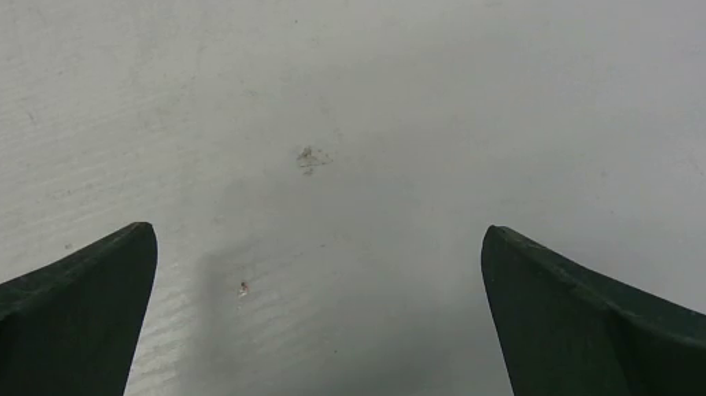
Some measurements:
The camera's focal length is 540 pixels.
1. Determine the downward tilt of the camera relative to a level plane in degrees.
Approximately 75 degrees
